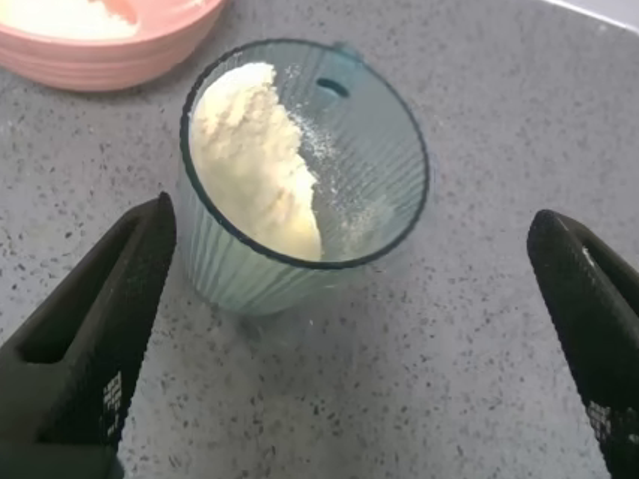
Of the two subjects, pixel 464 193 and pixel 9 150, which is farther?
pixel 464 193

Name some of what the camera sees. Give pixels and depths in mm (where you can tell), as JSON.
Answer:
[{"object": "bowl", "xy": [157, 29]}, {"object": "cup", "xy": [344, 132], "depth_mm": 195}]

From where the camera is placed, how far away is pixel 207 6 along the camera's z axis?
207mm

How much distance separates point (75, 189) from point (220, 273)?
0.108 meters

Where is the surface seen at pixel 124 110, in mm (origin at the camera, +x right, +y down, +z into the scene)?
(-104, -69, 257)

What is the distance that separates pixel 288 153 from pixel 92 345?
134 millimetres

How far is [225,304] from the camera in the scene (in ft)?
0.698

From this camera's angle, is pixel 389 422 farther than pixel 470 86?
No

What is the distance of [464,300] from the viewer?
28.5 cm

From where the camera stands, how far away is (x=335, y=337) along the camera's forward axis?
0.823ft

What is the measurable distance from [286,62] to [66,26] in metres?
0.154

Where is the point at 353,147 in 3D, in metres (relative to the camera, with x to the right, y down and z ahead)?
(0.014, -0.037, 0.195)

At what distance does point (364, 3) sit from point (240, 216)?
234 mm

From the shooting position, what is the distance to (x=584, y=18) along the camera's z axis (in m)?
0.432

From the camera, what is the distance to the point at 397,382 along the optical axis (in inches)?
9.96

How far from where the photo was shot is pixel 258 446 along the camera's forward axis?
219mm

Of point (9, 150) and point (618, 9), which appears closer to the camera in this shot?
point (9, 150)

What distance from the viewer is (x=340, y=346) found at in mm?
250
